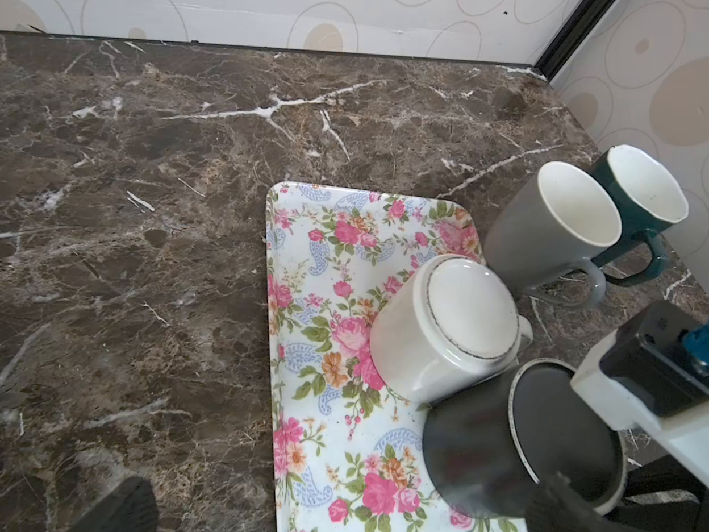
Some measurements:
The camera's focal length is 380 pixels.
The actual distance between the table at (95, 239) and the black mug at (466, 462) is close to 30.0 centimeters.
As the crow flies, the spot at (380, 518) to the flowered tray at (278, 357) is 12.3 centimeters.
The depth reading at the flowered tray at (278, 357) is 27.6 centimeters.
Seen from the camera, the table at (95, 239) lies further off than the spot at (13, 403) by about 6.4 centimeters.
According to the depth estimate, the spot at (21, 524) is 19.2 centimeters from the camera.
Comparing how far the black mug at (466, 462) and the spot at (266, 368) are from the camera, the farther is the spot at (266, 368).
